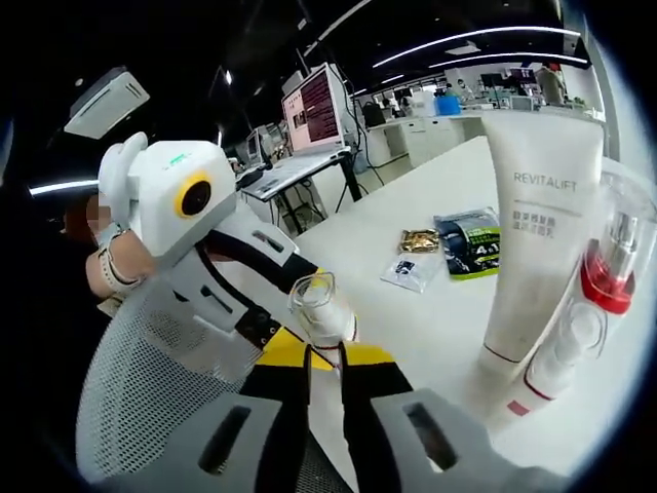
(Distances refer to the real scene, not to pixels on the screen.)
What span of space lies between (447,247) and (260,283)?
323 millimetres

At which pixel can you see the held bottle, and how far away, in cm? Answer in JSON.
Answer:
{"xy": [314, 301], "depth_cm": 11.3}

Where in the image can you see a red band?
(606,294)

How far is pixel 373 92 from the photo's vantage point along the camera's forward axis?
399.1cm

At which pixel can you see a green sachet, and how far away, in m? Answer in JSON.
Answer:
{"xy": [470, 244], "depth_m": 0.254}

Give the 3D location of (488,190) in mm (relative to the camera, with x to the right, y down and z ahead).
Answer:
(339, -117, 352)

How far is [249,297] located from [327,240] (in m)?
0.184

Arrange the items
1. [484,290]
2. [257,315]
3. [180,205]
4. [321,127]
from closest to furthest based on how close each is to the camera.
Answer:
[180,205] → [257,315] → [484,290] → [321,127]

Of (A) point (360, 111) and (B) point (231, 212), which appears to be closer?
(B) point (231, 212)

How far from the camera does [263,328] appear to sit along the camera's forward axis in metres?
0.124

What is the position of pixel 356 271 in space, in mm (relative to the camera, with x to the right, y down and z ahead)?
(44, 37, 313)

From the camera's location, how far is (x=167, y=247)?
0.334 ft

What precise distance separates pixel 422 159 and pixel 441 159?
2.312m

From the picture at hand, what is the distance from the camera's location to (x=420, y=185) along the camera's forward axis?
1.610 ft

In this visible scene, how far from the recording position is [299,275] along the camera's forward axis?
15.0 cm

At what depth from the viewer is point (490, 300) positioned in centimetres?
17.8

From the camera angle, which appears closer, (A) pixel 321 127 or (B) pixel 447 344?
(B) pixel 447 344

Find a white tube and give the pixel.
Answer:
(534, 236)

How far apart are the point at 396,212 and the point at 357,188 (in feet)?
1.150

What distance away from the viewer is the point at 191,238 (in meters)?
0.121

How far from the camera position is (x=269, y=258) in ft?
0.494

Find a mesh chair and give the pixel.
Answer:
(154, 370)

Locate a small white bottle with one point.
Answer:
(559,354)
